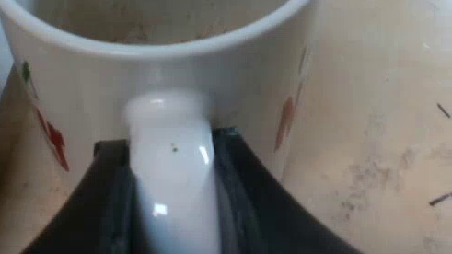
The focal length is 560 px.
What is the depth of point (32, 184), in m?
0.197
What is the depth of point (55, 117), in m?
0.133
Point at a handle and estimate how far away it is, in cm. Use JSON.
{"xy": [172, 154], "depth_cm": 10.0}
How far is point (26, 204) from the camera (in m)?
0.193
